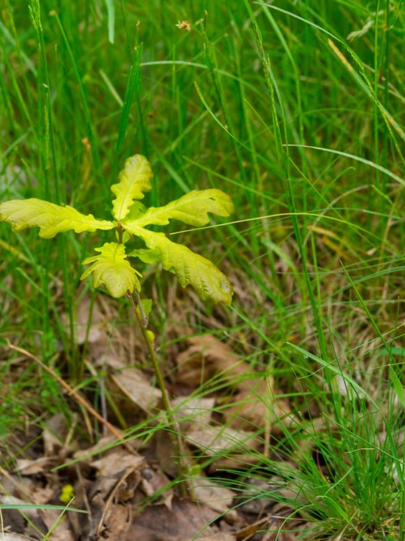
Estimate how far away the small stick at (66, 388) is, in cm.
127.6
